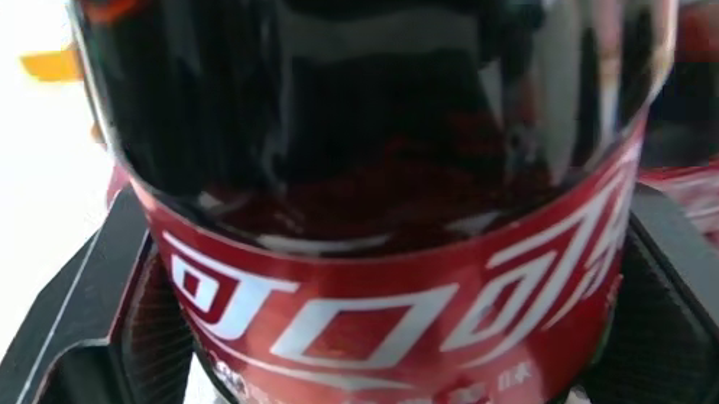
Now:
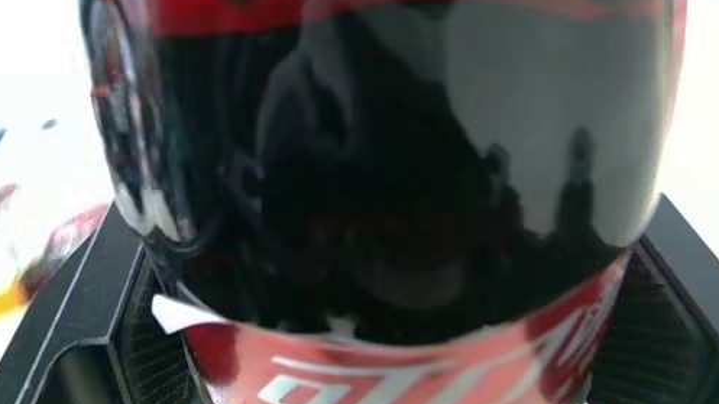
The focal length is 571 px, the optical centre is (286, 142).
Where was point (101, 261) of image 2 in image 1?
on the gripper
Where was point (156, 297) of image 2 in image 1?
moved
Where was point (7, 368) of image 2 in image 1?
on the gripper
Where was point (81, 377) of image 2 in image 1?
on the gripper
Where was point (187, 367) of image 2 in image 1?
on the gripper
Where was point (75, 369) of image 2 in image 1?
on the gripper
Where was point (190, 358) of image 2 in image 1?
on the gripper
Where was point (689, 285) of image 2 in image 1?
on the gripper
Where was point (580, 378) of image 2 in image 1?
on the gripper
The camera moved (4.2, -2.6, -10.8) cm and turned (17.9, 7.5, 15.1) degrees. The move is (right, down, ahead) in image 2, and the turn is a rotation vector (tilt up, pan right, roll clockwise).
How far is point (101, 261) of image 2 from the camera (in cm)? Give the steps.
In image 1: it moves with the camera, so can't triangulate
Depth: about 6.7 cm
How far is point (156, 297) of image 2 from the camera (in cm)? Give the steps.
In image 1: it moved, so can't triangulate
Depth: about 6.4 cm
